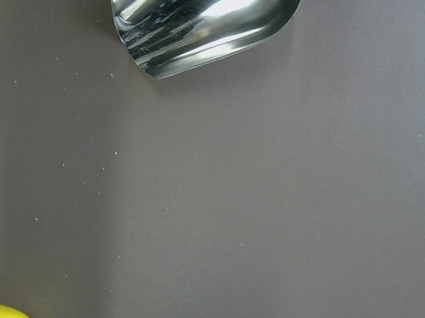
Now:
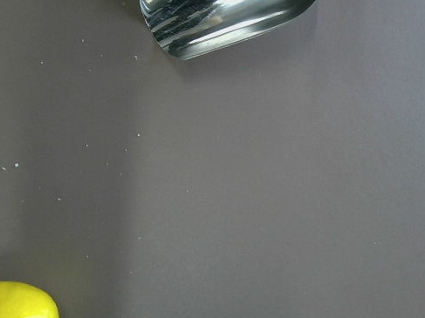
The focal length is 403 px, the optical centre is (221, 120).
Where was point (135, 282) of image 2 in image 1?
[116, 301]
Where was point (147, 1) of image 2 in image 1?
[124, 17]
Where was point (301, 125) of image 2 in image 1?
[280, 140]
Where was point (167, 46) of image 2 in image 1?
[143, 64]
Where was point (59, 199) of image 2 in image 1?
[36, 219]
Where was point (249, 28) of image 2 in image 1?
[225, 45]
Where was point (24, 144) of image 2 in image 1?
out of view
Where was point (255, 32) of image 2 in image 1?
[231, 50]
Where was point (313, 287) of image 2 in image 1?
[294, 300]
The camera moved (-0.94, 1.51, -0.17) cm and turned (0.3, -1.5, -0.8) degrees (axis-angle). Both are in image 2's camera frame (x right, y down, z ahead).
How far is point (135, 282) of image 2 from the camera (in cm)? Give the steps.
Match in image 1: (116, 301)
Lens distortion: small
Without the rotation = (116, 301) rotated by (-0.3, 1.5, 0.8) degrees = (124, 301)
Disparity in y = 301 - 282 = 19 px
Pixels from centre = 301 - 120 = 181 px
Depth = (focal length × move down - pixels from centre × move ahead) / disparity = (403 × 1.51 - 181 × (-0.17)) / 19 = (608.53 - (-30.77)) / 19 = 639.3 / 19 = 33.6 cm
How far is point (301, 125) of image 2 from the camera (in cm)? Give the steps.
Match in image 1: (280, 140)
Lens distortion: small
Without the rotation = (280, 140) rotated by (-0.3, 1.5, 0.8) degrees = (291, 143)
Disparity in y = 143 - 125 = 18 px
Pixels from centre = 143 - 120 = 23 px
Depth = (focal length × move down - pixels from centre × move ahead) / disparity = (403 × 1.51 - 23 × (-0.17)) / 18 = (608.53 - (-3.91)) / 18 = 612.44 / 18 = 34.0 cm
